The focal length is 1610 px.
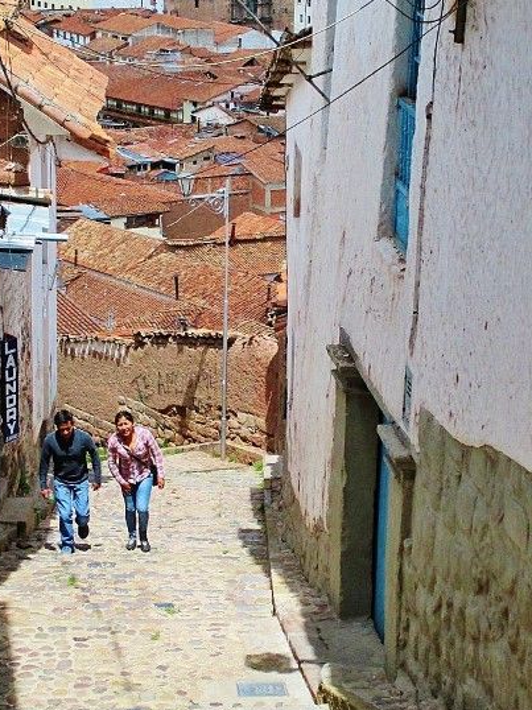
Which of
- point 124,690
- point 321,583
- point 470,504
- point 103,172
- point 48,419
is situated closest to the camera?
point 470,504

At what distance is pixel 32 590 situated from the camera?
1309 centimetres

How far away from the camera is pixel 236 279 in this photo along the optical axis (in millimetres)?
34382

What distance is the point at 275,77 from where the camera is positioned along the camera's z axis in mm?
15583

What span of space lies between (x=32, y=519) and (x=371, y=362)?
716 centimetres

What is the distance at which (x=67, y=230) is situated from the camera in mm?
43906

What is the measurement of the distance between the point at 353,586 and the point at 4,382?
7.51 meters

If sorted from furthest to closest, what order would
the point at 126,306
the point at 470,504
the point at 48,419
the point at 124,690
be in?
the point at 126,306 > the point at 48,419 > the point at 124,690 > the point at 470,504

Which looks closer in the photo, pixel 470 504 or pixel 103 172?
pixel 470 504

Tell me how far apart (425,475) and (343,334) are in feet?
11.4

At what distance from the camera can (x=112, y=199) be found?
5402cm

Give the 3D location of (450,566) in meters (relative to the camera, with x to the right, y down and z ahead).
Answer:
(0.93, 1.07, 8.10)

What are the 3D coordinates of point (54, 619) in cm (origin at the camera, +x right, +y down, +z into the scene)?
(-157, 196, 1190)

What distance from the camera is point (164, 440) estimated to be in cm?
2840

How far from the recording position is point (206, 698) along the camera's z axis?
984 centimetres

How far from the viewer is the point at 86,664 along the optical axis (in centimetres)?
1056

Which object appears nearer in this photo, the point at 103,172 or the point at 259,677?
the point at 259,677

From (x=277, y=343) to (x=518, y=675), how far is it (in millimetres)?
20666

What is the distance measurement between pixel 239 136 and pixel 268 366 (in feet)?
144

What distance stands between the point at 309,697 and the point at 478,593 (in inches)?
112

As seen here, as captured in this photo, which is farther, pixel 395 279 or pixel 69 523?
pixel 69 523

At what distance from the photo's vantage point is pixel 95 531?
16.9 m

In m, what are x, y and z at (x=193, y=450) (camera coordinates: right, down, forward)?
(-1.24, 1.64, 27.53)
